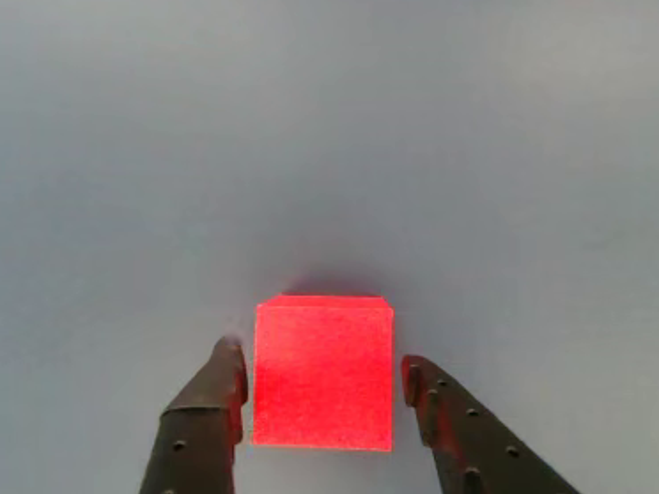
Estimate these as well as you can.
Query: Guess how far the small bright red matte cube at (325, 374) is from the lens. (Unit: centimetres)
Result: about 12.1 cm
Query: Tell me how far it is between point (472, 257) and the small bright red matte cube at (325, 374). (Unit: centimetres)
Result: about 6.7 cm
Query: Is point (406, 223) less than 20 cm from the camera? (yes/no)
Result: yes
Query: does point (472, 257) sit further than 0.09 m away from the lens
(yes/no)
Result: yes
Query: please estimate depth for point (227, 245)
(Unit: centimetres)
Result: about 15.1 cm
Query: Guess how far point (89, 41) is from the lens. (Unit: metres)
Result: about 0.151 m
